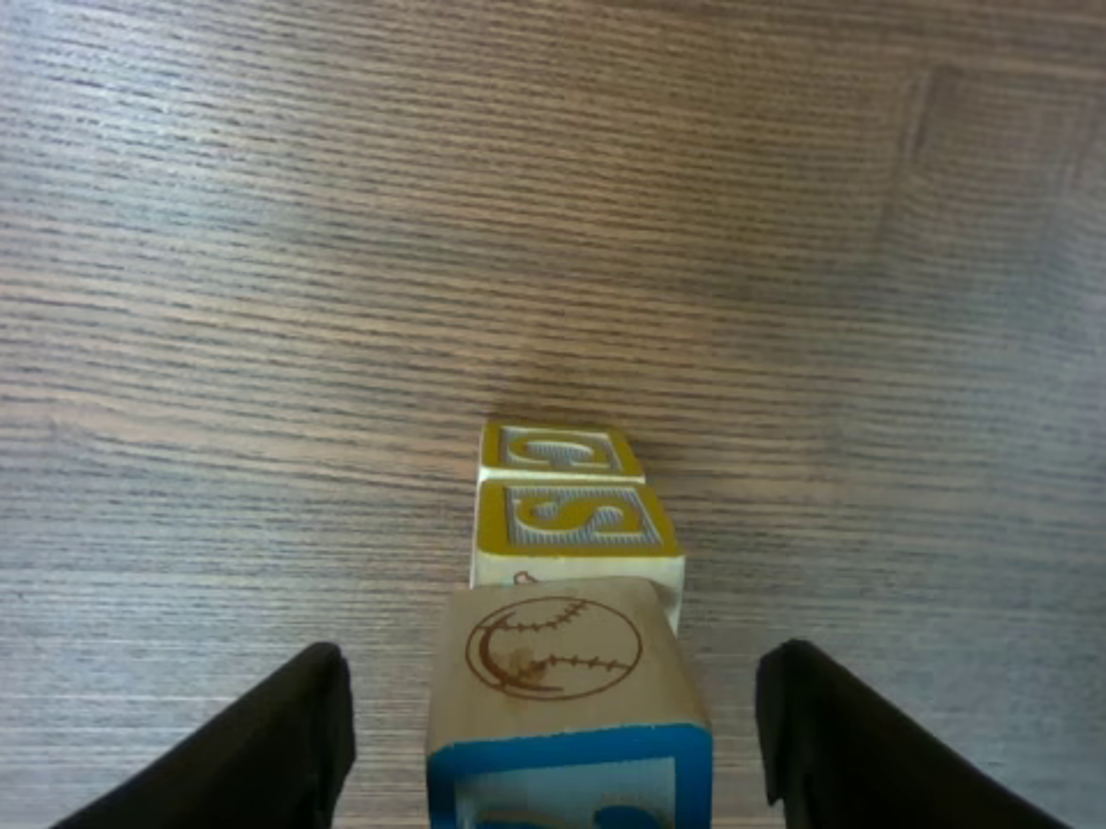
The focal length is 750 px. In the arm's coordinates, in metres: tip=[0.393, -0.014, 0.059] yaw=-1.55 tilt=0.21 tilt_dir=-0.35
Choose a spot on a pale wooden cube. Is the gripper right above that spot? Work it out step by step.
Pale wooden cube: at (567, 733)
Going straight down, the gripper lands at: (558, 681)
Gap right in the picture ≈ 0.000 m
Gap up in the picture ≈ 0.008 m, ignoring height (the point only appears below the landing spot because of the viewpoint)
Picture right, in the arm's axes = (cos(yaw), sin(yaw)) = (cos(-1.55), sin(-1.55)) = (0.021, -1.000)
Picture up, in the arm's axes = (-sin(yaw), cos(yaw)) = (1.000, 0.021)
Move = gap right × picture right + gap up × picture up = 0.000 × (0.021, -1.000) + 0.008 × (1.000, 0.021) = (0.008, 0.000) m
New position = tip + move = (0.393, -0.014) + (0.008, 0.000) = (0.401, -0.014) m
Distance to move = √(0.008² + 0.000²) = 0.008 m
Lined up (within 0.02 m)? 0.008 < 0.02, so yes
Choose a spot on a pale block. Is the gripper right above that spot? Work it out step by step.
Pale block: at (531, 450)
Going straight down, the gripper lands at: (558, 681)
Gap right in the picture ≈ -0.001 m
Gap up in the picture ≈ 0.014 m
Picture right, in the arm's axes = (cos(yaw), sin(yaw)) = (cos(-1.55), sin(-1.55)) = (0.021, -1.000)
Picture up, in the arm's axes = (-sin(yaw), cos(yaw)) = (1.000, 0.021)
Move = gap right × picture right + gap up × picture up = -0.001 × (0.021, -1.000) + 0.014 × (1.000, 0.021) = (0.014, 0.001) m
New position = tip + move = (0.393, -0.014) + (0.014, 0.001) = (0.407, -0.013) m
Distance to move = √(0.014² + 0.001²) = 0.014 m
Lined up (within 0.02 m)? 0.014 < 0.02, so yes
